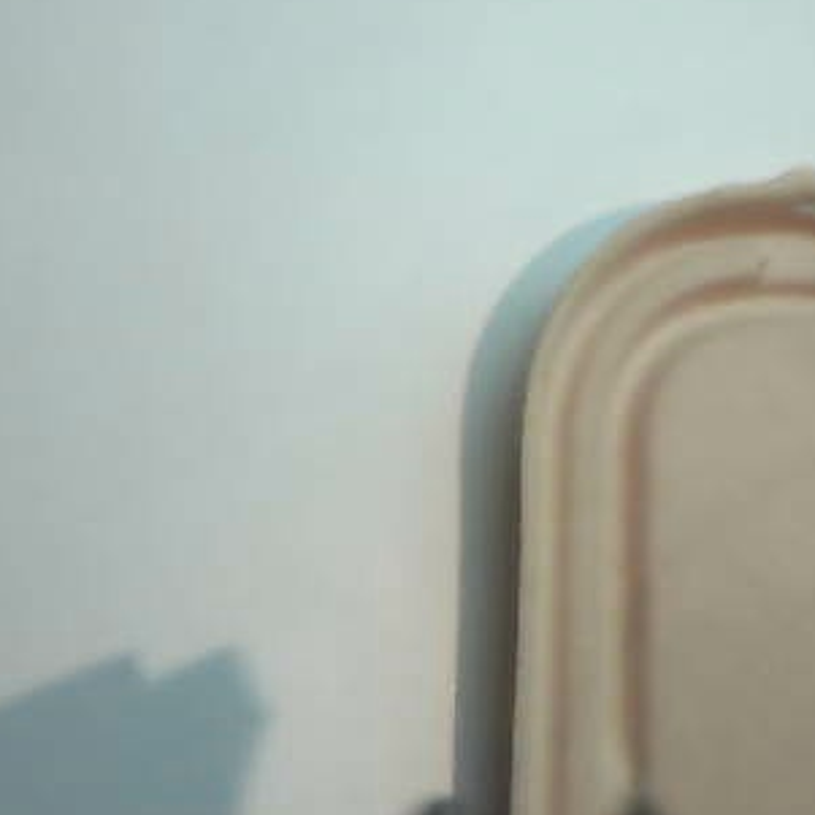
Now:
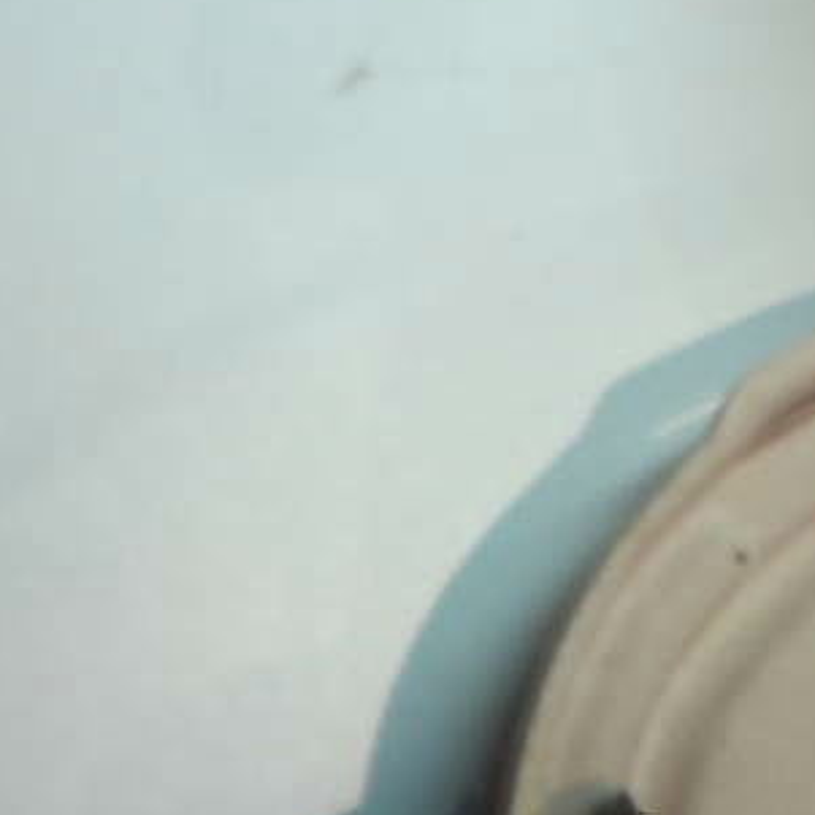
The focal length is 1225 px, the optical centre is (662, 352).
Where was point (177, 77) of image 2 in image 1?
out of view
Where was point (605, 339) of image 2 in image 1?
out of view
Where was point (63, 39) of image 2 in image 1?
out of view
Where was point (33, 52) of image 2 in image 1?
out of view
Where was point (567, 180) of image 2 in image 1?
out of view
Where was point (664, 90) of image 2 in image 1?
out of view
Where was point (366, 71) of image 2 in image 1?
out of view
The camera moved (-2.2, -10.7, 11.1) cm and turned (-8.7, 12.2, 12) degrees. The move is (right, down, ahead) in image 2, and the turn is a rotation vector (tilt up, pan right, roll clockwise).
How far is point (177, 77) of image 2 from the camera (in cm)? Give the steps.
Same point in image 1: out of view, so can't triangulate
Estimated depth ~ 10.9 cm
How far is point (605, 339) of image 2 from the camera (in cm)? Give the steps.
Same point in image 1: out of view, so can't triangulate
Estimated depth ~ 12.8 cm
